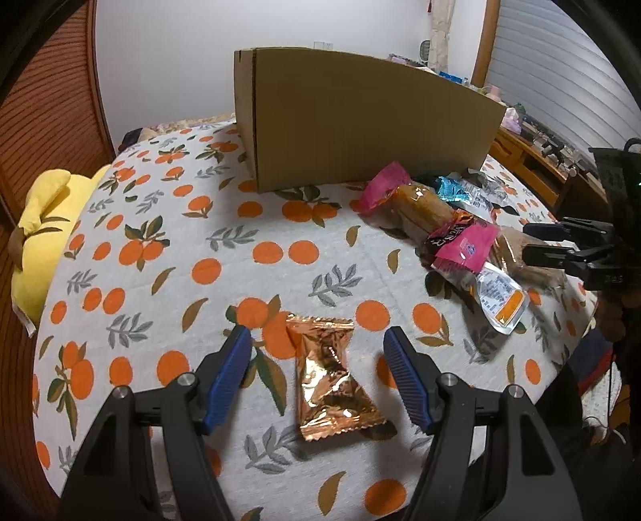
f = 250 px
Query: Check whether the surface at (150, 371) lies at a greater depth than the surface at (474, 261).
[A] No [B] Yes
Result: [A]
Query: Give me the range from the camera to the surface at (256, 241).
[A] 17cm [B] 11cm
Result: [A]
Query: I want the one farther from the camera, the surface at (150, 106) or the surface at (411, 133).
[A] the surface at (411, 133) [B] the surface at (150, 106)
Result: [B]
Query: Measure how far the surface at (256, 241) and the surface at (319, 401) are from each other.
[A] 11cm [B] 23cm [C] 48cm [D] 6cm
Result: [A]
